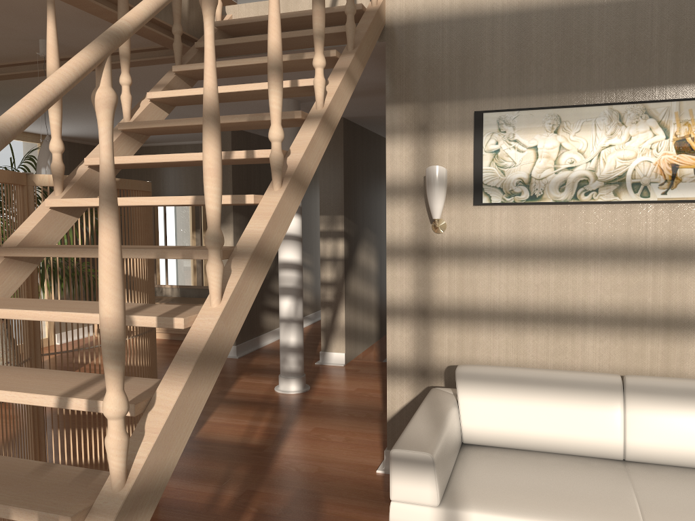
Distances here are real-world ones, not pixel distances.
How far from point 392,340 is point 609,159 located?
147 centimetres

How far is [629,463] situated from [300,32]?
2.49 meters

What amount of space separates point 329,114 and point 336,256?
11.3 feet

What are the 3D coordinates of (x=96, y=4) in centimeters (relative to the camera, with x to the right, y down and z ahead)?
(-111, -114, 267)

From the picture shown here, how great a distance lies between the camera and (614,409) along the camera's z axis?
2603 millimetres

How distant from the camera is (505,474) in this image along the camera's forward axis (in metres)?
2.44

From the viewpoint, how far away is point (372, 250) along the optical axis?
6.80 metres

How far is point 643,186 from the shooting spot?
292cm

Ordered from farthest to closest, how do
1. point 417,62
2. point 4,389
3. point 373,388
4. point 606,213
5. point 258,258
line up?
point 373,388
point 417,62
point 606,213
point 258,258
point 4,389

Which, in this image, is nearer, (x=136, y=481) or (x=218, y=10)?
(x=136, y=481)

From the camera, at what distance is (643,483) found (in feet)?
7.73

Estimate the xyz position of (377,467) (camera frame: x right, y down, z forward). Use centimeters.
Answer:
(17, 120, 349)

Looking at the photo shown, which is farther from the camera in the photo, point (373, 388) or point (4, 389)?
point (373, 388)

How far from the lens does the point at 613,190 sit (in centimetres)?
297

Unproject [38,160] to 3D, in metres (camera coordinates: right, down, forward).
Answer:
(-1.78, -0.58, 3.46)

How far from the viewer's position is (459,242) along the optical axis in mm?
3230

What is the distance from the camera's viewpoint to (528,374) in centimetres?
276

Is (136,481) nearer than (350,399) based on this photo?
Yes

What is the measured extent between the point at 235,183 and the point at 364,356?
2.30 meters

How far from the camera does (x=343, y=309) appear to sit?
231 inches

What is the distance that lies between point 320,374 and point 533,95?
3.37 meters

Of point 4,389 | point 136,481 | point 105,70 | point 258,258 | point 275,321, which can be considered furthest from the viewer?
point 275,321

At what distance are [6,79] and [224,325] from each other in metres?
3.42
